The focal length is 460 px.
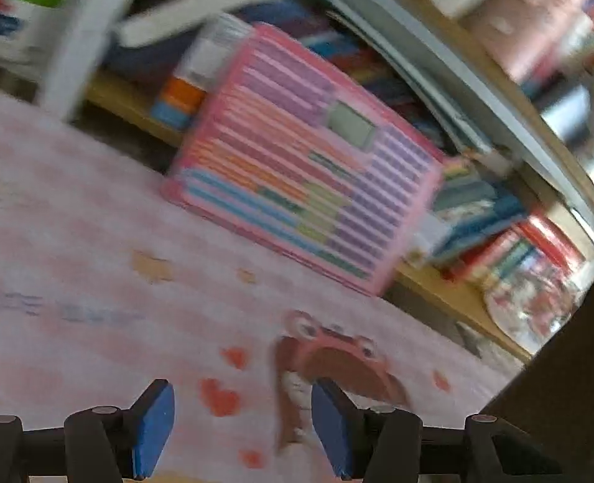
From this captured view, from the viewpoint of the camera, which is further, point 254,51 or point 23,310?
point 254,51

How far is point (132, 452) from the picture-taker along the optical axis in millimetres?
97

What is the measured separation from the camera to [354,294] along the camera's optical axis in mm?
595

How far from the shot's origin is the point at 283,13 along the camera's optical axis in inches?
19.94

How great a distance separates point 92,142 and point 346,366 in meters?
0.36

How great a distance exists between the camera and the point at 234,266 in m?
0.47

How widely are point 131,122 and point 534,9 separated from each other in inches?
19.03

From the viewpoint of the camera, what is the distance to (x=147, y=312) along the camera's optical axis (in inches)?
13.59

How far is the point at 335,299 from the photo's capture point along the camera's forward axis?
21.82 inches

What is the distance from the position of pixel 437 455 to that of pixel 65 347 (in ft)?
0.84

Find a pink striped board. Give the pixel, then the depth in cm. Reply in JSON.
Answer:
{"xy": [305, 172], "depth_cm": 53.1}

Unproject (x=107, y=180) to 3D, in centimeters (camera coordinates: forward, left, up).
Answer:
(43.1, 18.6, 6.2)

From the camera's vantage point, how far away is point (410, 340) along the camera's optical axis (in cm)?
61.4

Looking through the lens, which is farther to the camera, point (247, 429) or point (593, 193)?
point (593, 193)

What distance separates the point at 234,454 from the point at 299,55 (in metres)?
0.41

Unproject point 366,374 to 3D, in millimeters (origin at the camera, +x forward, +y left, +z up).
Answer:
(483, -76, -141)

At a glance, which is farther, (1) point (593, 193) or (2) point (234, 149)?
(1) point (593, 193)

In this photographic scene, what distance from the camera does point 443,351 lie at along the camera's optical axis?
2.176ft
